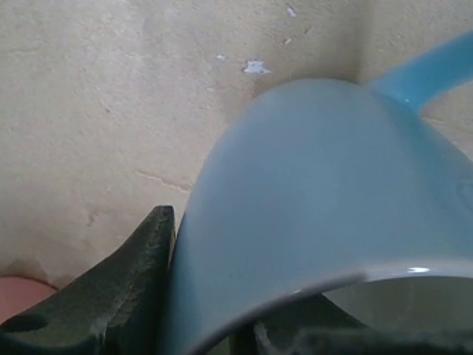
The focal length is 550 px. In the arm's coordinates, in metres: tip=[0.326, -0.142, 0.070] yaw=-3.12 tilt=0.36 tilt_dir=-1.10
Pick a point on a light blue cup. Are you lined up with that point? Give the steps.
Light blue cup: at (336, 216)
Spot straight below the gripper: (235, 119)
Error right in the image: about 0.033 m
Error up in the image: about 0.031 m, after correcting for the viewing angle (in raw pixels, the point is below the landing spot)
Image right, in the arm's axes = (cos(yaw), sin(yaw)) = (cos(-3.12), sin(-3.12)) = (-1.000, -0.022)
Image up, in the arm's axes = (-sin(yaw), cos(yaw)) = (0.022, -1.000)
Move = error right * image right + error up * image up = 0.033 * (-1.000, -0.022) + 0.031 * (0.022, -1.000) = (-0.032, -0.032) m
New position = tip + move = (0.326, -0.142) + (-0.032, -0.032) = (0.294, -0.174) m
Length of the move = sqrt((-0.032)^2 + (-0.032)^2) = 0.045 m
Lined up (within 0.02 m)? 0.045 >= 0.02, so no
